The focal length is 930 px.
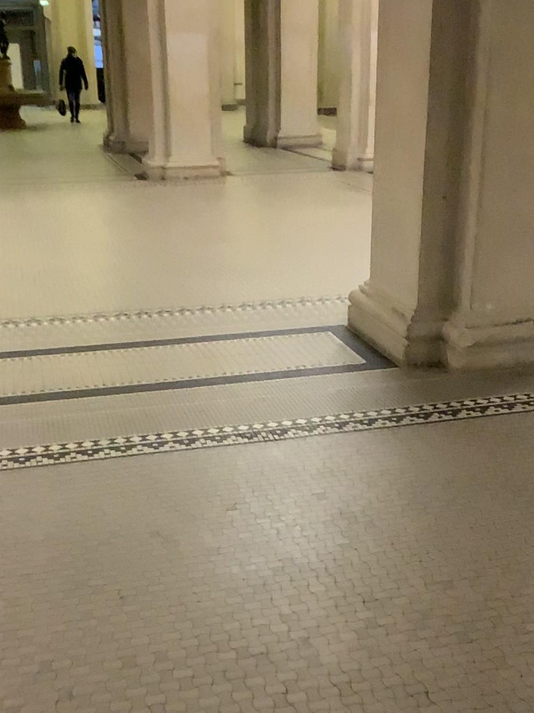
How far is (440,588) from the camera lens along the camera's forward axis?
2.53 meters

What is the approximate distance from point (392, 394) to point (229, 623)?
1.85 metres

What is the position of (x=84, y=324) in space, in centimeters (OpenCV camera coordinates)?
(-96, -17, 493)

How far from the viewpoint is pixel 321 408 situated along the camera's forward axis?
3875 millimetres

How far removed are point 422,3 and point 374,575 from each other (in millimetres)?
2716

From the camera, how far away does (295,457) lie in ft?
11.2

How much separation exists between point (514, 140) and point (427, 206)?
475 millimetres

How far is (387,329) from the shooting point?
4554 mm

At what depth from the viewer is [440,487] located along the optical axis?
3.14 meters

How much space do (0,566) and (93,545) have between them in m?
0.28

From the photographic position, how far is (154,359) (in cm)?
451

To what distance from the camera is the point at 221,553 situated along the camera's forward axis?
8.93 ft

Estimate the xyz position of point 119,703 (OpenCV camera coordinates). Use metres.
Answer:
(-0.33, 0.78, 2.07)

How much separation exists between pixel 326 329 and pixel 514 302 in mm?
1014

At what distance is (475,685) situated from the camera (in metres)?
2.13

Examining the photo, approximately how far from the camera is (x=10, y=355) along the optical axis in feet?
14.9

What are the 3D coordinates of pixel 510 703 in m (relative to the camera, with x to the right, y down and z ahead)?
(0.54, 0.77, 2.07)
